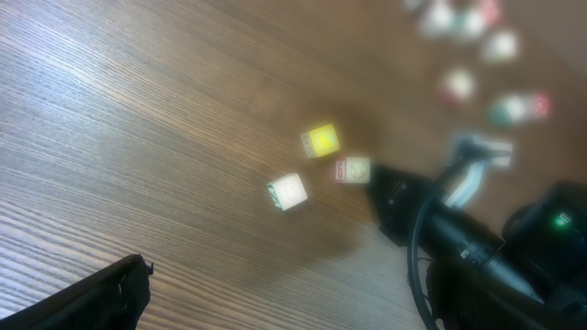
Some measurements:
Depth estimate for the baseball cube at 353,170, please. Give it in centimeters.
The camera is separated from the baseball cube at 353,170 by 33.3 cm.
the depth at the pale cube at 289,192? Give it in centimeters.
Relative to the camera, the pale cube at 289,192 sits at a depth of 30.7 cm.
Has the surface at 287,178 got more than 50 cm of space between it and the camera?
no
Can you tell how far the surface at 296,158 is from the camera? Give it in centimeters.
From the viewpoint of this photo, the surface at 296,158 is 34.3 cm away.
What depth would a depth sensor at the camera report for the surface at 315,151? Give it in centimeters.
In this image, the depth of the surface at 315,151 is roughly 31.8 cm.
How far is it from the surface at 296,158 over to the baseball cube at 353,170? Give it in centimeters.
Between the surface at 296,158 and the baseball cube at 353,170, the distance is 6.6 cm.
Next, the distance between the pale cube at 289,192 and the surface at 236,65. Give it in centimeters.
The pale cube at 289,192 and the surface at 236,65 sit about 15.0 cm from each other.
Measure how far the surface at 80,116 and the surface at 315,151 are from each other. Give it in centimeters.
A string stretched from the surface at 80,116 to the surface at 315,151 would measure 23.1 cm.
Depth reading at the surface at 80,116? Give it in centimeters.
The camera sees the surface at 80,116 at a depth of 27.9 cm.
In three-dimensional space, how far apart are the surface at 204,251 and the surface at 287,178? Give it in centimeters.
A straight line from the surface at 204,251 to the surface at 287,178 would be 11.5 cm long.
